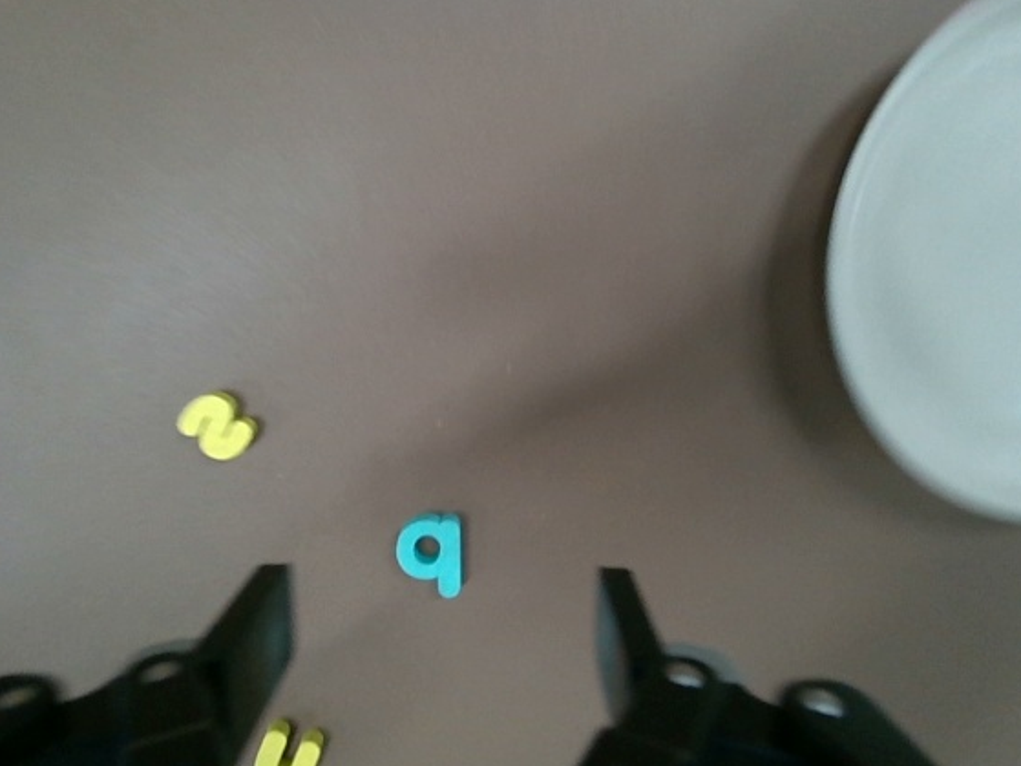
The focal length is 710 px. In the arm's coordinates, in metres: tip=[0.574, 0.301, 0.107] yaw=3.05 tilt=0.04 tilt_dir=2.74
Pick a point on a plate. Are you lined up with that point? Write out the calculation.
Plate: at (952, 242)
Spot straight below the gripper: (455, 459)
Error right in the image ~ 0.190 m
Error up in the image ~ 0.080 m
Image right, in the arm's axes = (cos(yaw), sin(yaw)) = (cos(3.05), sin(3.05)) = (-0.996, 0.091)
Image up, in the arm's axes = (-sin(yaw), cos(yaw)) = (-0.091, -0.996)
Move = error right * image right + error up * image up = 0.190 * (-0.996, 0.091) + 0.080 * (-0.091, -0.996) = (-0.197, -0.062) m
Goal = tip + move = (0.574, 0.301) + (-0.197, -0.062) = (0.377, 0.239) m
Distance to move = sqrt((-0.197)**2 + (-0.062)**2) = 0.207 m
Lined up (within 0.02 m)? 0.207 >= 0.02, so no
